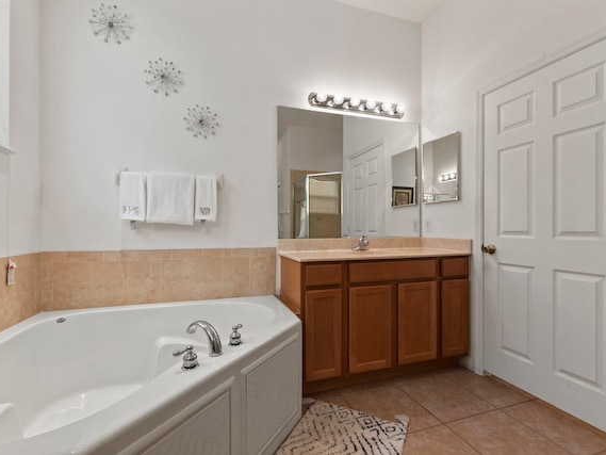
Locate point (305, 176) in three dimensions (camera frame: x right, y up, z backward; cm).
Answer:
(2, 40, -239)

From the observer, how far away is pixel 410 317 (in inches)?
81.8

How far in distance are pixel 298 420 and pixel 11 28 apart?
2564mm

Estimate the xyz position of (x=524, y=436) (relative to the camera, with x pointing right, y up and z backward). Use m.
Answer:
(1.11, -1.04, -1.52)

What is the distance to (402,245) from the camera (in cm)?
267

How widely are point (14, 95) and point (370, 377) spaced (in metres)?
2.67

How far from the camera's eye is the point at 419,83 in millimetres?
2766

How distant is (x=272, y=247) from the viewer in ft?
7.64

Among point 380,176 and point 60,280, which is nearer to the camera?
point 60,280

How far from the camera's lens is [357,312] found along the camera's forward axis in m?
1.94

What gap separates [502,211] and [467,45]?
1.29 meters

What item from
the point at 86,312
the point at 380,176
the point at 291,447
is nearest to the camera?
the point at 291,447

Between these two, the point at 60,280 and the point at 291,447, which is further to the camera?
the point at 60,280

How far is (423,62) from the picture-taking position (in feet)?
9.02

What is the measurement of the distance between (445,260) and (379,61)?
177cm

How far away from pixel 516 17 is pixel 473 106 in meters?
0.54

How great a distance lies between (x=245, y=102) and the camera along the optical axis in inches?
89.3

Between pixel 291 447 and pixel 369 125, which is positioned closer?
pixel 291 447

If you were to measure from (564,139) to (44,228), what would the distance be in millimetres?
3074

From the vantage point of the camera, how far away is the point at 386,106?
261 centimetres

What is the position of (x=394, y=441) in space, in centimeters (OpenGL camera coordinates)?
(45, -104, -149)

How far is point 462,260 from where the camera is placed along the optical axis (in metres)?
2.23

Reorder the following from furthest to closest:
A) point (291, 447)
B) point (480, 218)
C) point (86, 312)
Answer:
point (480, 218) > point (86, 312) > point (291, 447)
